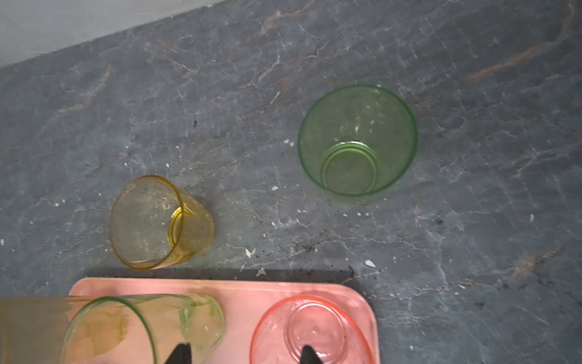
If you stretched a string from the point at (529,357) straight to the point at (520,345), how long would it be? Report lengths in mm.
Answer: 8 millimetres.
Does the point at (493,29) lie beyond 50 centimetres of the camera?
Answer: No.
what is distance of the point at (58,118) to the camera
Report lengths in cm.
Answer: 40.0 centimetres.
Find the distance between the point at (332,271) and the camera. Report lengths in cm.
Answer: 28.0 centimetres.
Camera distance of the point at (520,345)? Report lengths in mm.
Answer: 246 millimetres.
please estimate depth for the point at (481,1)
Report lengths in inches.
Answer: 12.8 inches.
